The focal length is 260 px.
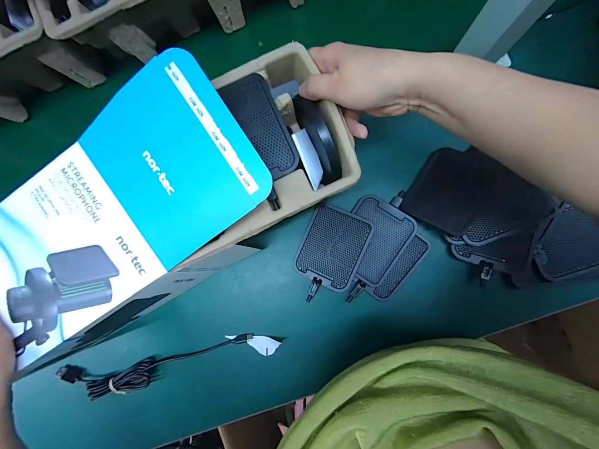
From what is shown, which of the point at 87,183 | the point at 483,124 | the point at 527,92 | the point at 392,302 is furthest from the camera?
the point at 392,302

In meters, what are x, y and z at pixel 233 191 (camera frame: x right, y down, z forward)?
(-0.055, -0.027, 0.215)

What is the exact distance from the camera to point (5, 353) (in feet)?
0.789

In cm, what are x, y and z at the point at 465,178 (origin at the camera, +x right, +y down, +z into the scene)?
(22.0, -6.1, 34.3)

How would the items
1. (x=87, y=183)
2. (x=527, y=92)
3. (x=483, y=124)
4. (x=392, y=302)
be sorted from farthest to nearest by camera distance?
(x=392, y=302), (x=87, y=183), (x=483, y=124), (x=527, y=92)

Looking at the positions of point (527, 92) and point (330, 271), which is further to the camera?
point (330, 271)

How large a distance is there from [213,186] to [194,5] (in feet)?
0.991

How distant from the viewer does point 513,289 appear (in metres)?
0.310

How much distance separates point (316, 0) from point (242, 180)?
36.3 centimetres

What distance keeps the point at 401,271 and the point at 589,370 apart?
341mm

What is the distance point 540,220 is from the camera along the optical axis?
0.292 metres

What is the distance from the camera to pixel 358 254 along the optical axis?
0.328 m

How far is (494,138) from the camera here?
21.3 cm

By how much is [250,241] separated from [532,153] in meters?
0.293

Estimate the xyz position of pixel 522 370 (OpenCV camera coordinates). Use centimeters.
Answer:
(12.9, 8.4, 15.0)

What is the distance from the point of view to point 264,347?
1.115 ft

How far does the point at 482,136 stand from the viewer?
0.711 feet

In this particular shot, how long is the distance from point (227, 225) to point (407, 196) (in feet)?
0.771

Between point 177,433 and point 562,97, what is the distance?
538mm

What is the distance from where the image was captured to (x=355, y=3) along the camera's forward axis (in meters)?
0.416

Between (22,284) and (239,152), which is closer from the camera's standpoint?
(239,152)

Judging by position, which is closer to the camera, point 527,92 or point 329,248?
point 527,92

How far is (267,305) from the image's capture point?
353mm
